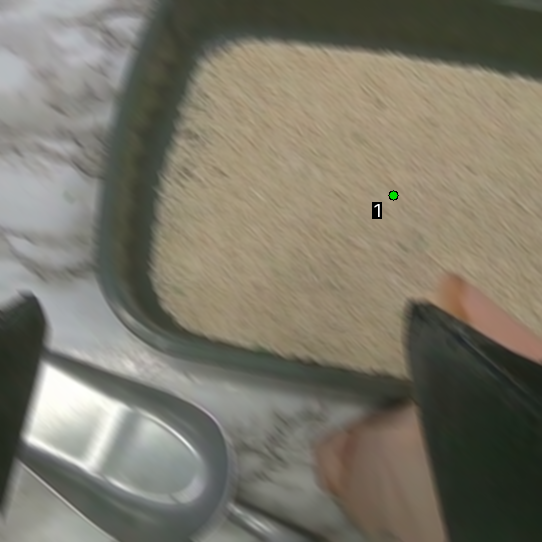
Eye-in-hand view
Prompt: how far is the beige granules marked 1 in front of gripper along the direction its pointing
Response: approximately 20.9 centimeters

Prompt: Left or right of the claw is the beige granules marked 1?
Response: right

